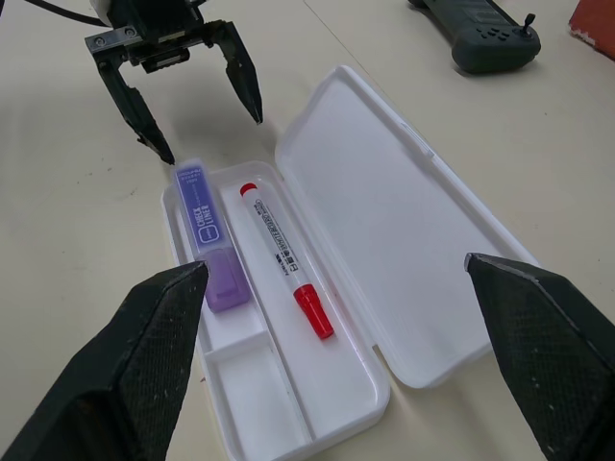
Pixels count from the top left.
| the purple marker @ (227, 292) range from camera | 23 centimetres |
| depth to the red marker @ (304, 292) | 23 centimetres |
